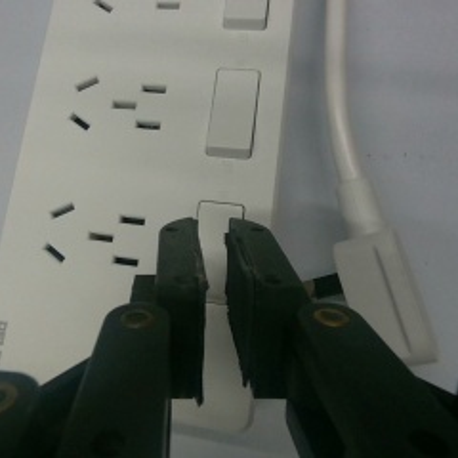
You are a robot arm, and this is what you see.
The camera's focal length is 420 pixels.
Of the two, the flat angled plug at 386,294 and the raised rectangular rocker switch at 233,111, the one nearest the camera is the flat angled plug.
